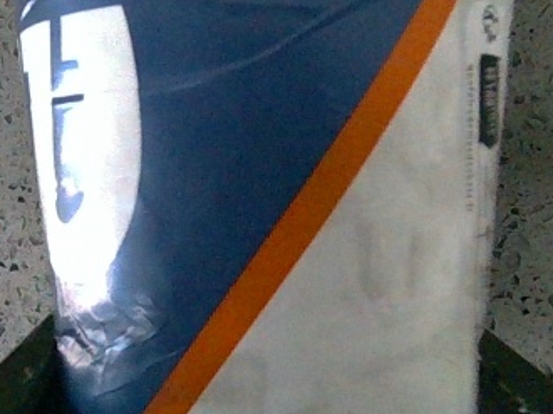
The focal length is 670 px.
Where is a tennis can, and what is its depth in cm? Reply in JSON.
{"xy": [275, 196], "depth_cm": 7.0}
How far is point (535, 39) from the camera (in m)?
0.121
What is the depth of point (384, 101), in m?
0.070
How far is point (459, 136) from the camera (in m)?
0.073
